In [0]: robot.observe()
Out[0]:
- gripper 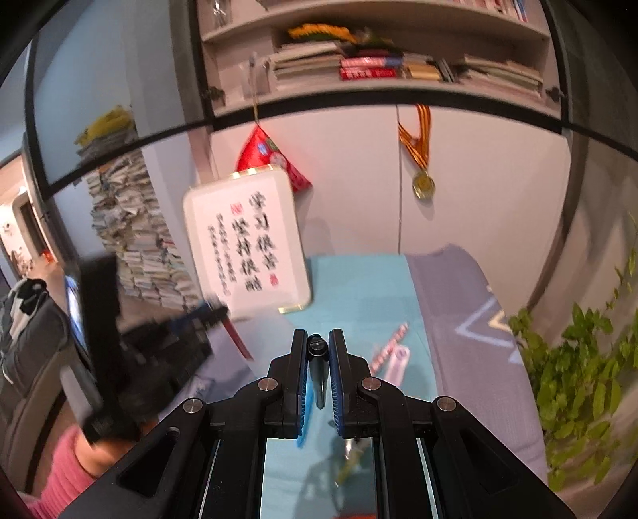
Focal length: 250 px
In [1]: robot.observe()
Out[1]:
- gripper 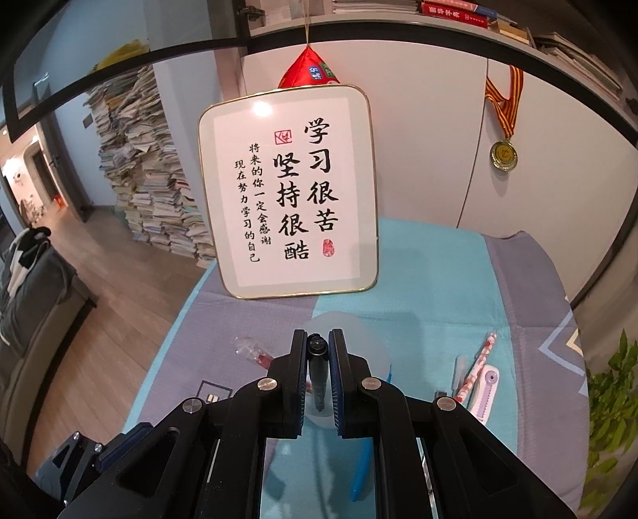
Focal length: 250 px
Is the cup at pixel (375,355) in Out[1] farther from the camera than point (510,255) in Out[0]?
No.
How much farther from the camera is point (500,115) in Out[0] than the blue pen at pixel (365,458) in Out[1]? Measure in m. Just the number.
0.217
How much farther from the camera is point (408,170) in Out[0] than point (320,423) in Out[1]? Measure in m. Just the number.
0.349
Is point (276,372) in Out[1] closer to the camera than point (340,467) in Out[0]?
Yes.
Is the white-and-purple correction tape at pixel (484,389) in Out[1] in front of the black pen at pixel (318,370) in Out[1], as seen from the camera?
No.
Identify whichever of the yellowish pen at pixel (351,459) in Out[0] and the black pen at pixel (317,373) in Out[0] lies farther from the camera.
yellowish pen
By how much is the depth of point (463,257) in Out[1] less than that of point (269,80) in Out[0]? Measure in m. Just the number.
0.205
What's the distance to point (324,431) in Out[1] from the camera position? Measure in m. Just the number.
0.195
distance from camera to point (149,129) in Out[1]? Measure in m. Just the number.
0.634
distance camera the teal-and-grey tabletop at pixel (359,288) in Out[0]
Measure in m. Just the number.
0.443
